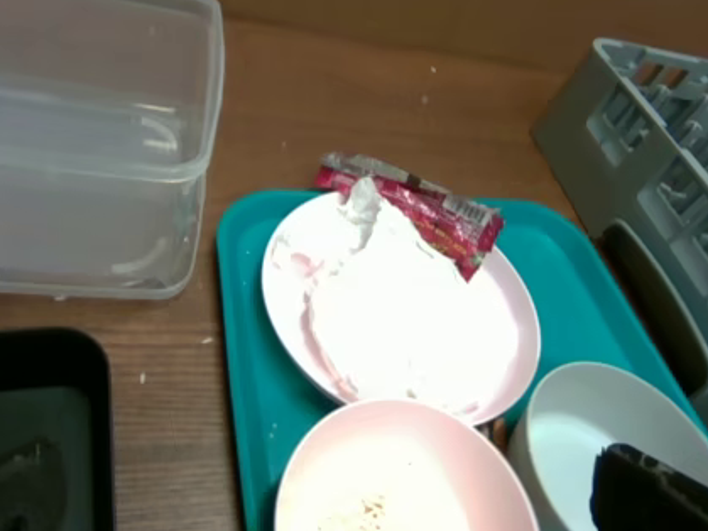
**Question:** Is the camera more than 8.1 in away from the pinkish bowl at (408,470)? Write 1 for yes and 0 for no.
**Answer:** 1

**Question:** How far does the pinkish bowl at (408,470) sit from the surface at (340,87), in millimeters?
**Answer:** ~378 mm

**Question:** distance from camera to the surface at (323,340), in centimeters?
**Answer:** ~32.9 cm

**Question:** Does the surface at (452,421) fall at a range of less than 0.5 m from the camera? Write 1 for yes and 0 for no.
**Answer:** 1

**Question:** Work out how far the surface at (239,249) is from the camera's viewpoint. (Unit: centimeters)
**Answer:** ~36.3 cm

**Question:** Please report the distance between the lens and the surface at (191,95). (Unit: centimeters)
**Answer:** ~41.6 cm

